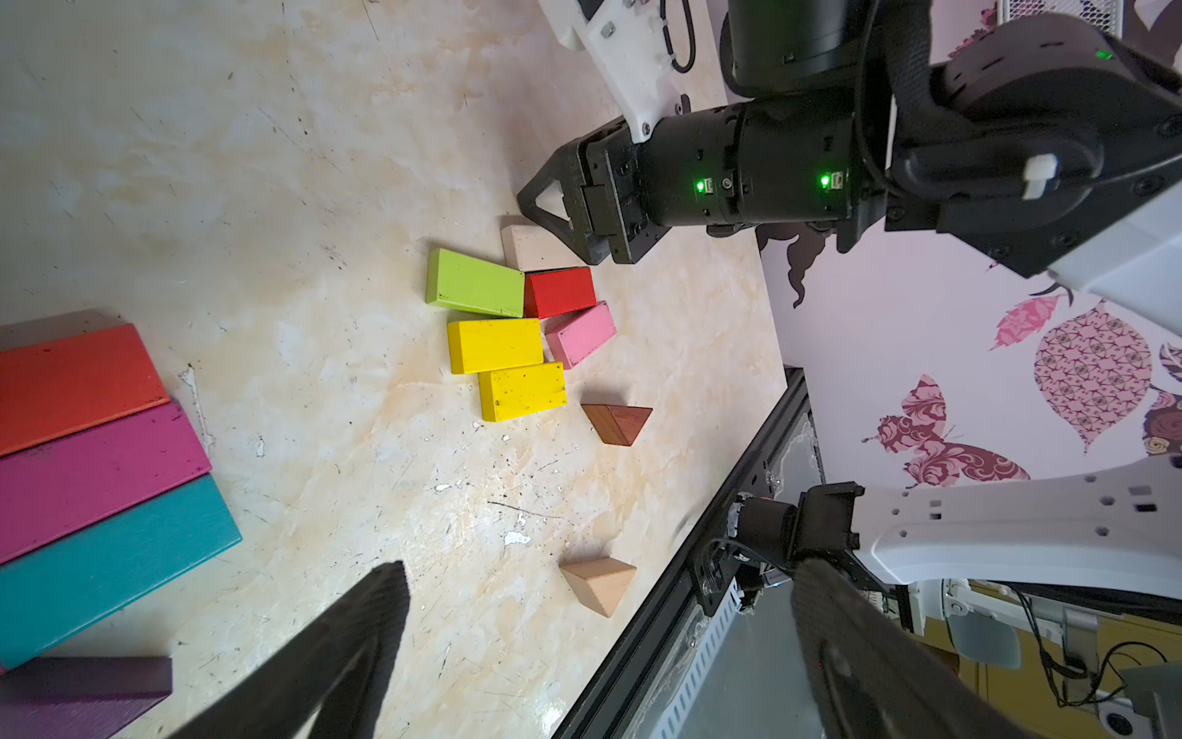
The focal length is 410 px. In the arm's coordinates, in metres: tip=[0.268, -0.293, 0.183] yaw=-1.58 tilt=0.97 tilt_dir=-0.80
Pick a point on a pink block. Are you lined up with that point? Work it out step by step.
Pink block: at (104, 481)
Going straight down, the gripper lands at: (359, 497)
Gap right in the image ≈ -0.086 m
Gap up in the image ≈ 0.017 m
Image right, in the arm's axes = (cos(yaw), sin(yaw)) = (cos(-1.58), sin(-1.58)) = (-0.009, -1.000)
Image up, in the arm's axes = (-sin(yaw), cos(yaw)) = (1.000, -0.009)
Move = gap right * image right + gap up * image up = -0.086 * (-0.009, -1.000) + 0.017 * (1.000, -0.009) = (0.018, 0.086) m
Target = tip + move = (0.268, -0.293) + (0.018, 0.086) = (0.286, -0.207) m
Distance to move = sqrt(0.018^2 + 0.086^2) = 0.088 m
Lined up (within 0.02 m)? 0.088 >= 0.02, so no
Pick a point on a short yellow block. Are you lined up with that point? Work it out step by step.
Short yellow block: at (519, 391)
Going straight down, the gripper lands at: (359, 497)
Gap right in the image ≈ 0.086 m
Gap up in the image ≈ 0.054 m
Image right, in the arm's axes = (cos(yaw), sin(yaw)) = (cos(-1.58), sin(-1.58)) = (-0.009, -1.000)
Image up, in the arm's axes = (-sin(yaw), cos(yaw)) = (1.000, -0.009)
Move = gap right * image right + gap up * image up = 0.086 * (-0.009, -1.000) + 0.054 * (1.000, -0.009) = (0.053, -0.086) m
Target = tip + move = (0.268, -0.293) + (0.053, -0.086) = (0.321, -0.379) m
Distance to move = sqrt(0.053^2 + (-0.086)^2) = 0.101 m
Lined up (within 0.02 m)? 0.101 >= 0.02, so no
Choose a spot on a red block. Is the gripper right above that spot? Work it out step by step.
Red block: at (560, 290)
Going straight down, the gripper lands at: (359, 497)
Gap right in the image ≈ 0.119 m
Gap up in the image ≈ 0.123 m
Image right, in the arm's axes = (cos(yaw), sin(yaw)) = (cos(-1.58), sin(-1.58)) = (-0.009, -1.000)
Image up, in the arm's axes = (-sin(yaw), cos(yaw)) = (1.000, -0.009)
Move = gap right * image right + gap up * image up = 0.119 * (-0.009, -1.000) + 0.123 * (1.000, -0.009) = (0.122, -0.120) m
Target = tip + move = (0.268, -0.293) + (0.122, -0.120) = (0.390, -0.413) m
Distance to move = sqrt(0.122^2 + (-0.120)^2) = 0.171 m
Lined up (within 0.02 m)? 0.171 >= 0.02, so no
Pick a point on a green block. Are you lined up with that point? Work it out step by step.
Green block: at (474, 286)
Going straight down, the gripper lands at: (359, 497)
Gap right in the image ≈ 0.050 m
Gap up in the image ≈ 0.111 m
Image right, in the arm's axes = (cos(yaw), sin(yaw)) = (cos(-1.58), sin(-1.58)) = (-0.009, -1.000)
Image up, in the arm's axes = (-sin(yaw), cos(yaw)) = (1.000, -0.009)
Move = gap right * image right + gap up * image up = 0.050 * (-0.009, -1.000) + 0.111 * (1.000, -0.009) = (0.111, -0.051) m
Target = tip + move = (0.268, -0.293) + (0.111, -0.051) = (0.379, -0.344) m
Distance to move = sqrt(0.111^2 + (-0.051)^2) = 0.122 m
Lined up (within 0.02 m)? 0.122 >= 0.02, so no
